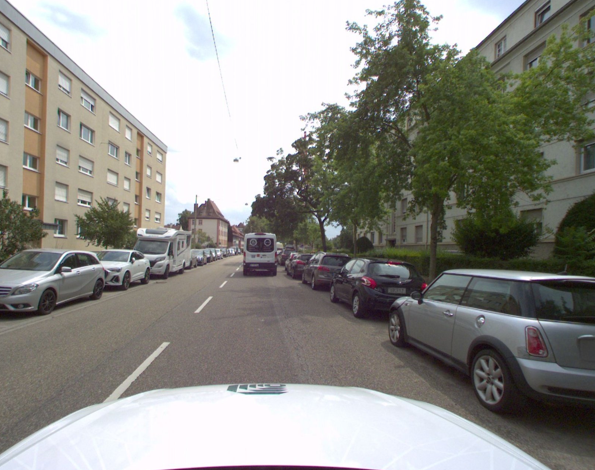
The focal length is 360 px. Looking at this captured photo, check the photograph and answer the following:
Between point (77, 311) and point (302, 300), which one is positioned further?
point (302, 300)

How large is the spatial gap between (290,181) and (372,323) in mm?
35087

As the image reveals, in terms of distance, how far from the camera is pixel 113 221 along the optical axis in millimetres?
27039

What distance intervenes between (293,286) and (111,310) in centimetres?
788

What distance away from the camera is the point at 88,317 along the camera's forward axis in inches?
305

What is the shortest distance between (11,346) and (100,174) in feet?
101

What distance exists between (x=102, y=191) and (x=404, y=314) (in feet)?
109

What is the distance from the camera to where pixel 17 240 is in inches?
713

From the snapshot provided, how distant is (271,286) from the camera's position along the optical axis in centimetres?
1468

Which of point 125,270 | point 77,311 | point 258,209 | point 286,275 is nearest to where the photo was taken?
point 77,311

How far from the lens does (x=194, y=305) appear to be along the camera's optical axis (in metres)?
9.74

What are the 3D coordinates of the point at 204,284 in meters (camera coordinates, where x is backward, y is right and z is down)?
(-15.67, -4.23, 2.20)

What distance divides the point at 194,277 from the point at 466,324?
16.8 meters

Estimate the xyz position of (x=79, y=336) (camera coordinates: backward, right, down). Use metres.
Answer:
(-5.96, -3.96, 1.81)

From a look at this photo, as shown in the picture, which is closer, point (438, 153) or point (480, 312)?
point (480, 312)

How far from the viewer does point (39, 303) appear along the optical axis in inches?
302

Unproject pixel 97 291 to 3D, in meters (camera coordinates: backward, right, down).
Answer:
(-10.47, -6.28, 1.73)

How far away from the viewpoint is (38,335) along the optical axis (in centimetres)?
595

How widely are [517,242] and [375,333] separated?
521 inches

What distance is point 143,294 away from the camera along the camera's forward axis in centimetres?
1194

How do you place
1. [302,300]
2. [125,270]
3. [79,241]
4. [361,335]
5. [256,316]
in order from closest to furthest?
[361,335] → [256,316] → [302,300] → [125,270] → [79,241]

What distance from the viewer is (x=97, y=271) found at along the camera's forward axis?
10461 mm
